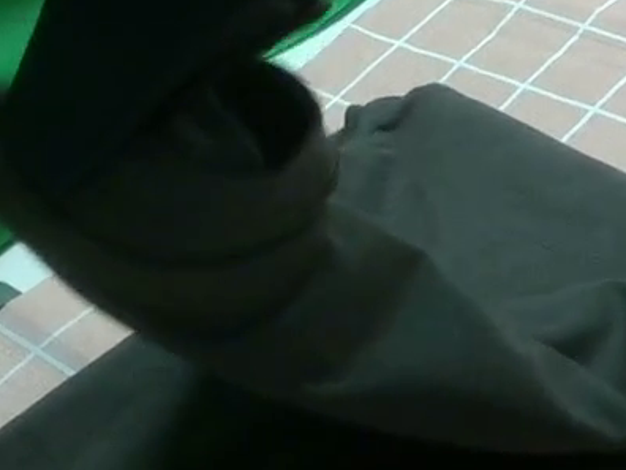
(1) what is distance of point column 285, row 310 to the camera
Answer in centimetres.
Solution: 38.9 centimetres from the camera.
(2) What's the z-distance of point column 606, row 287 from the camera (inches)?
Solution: 20.2 inches, roughly.
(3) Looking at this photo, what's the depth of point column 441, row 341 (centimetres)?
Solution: About 40.6 centimetres from the camera.
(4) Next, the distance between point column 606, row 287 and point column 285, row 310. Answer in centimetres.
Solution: Around 16.8 centimetres.
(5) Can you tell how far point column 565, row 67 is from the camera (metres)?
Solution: About 0.672 metres.
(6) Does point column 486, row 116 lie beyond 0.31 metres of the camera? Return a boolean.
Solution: True
